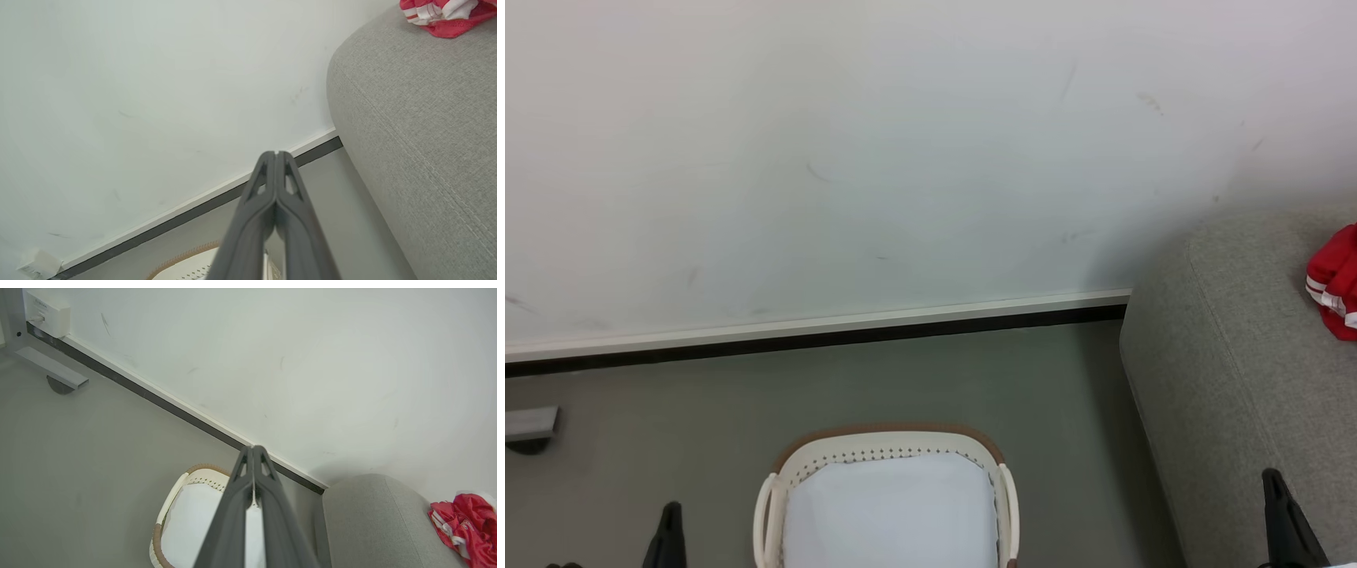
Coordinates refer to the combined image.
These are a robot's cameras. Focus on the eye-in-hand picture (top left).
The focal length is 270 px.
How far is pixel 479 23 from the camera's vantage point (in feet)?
0.770

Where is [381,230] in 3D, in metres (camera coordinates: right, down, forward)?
(0.269, 0.184, 0.513)

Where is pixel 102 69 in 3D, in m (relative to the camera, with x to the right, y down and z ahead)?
(-0.306, -0.149, 0.588)

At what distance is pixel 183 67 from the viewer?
593mm

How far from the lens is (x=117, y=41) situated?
21.99 inches

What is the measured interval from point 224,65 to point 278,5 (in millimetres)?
168

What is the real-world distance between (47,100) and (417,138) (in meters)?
0.722

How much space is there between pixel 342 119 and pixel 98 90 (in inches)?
20.62

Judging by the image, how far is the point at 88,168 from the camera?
73.4cm

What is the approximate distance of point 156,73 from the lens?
0.598 meters

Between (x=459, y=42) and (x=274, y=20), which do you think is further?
(x=274, y=20)

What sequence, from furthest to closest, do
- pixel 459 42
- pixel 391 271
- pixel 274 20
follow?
pixel 274 20
pixel 391 271
pixel 459 42

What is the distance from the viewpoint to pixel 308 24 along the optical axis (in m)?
0.548

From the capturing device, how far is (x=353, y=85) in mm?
347

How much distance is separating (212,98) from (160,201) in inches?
14.81

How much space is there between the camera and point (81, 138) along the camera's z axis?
682mm

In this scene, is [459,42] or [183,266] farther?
[183,266]
